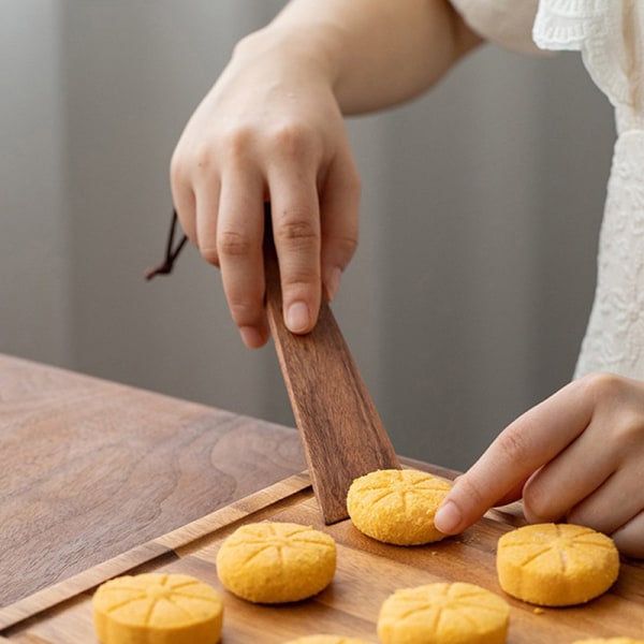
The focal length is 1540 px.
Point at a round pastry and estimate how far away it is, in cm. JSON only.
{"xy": [443, 615], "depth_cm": 58.8}
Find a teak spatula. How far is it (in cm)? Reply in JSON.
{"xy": [326, 399], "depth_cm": 74.2}
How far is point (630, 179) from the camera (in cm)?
84.7
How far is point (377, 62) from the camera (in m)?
0.927
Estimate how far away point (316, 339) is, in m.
0.771
